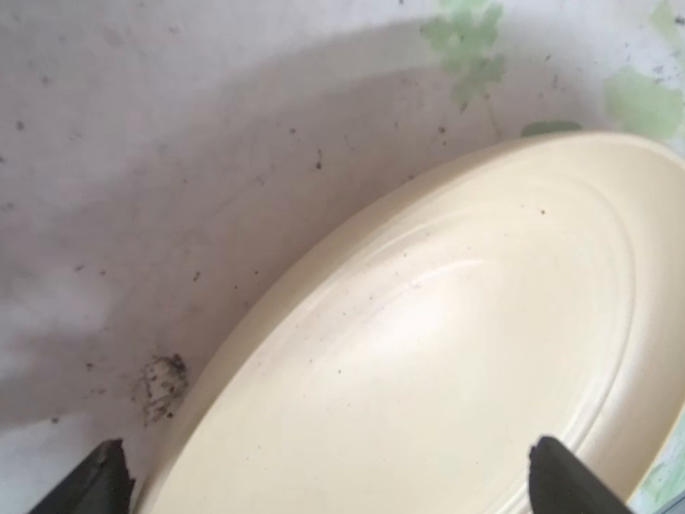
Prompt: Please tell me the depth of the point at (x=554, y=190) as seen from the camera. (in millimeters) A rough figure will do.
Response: 125

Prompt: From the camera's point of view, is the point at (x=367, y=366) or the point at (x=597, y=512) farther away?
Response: point at (x=367, y=366)

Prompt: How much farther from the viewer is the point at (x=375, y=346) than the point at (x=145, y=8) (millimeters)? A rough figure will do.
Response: 53

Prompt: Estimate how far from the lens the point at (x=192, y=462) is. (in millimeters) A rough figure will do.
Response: 117

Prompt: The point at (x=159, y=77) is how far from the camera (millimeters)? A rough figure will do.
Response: 82

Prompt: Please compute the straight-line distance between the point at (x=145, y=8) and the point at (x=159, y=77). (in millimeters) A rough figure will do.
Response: 11

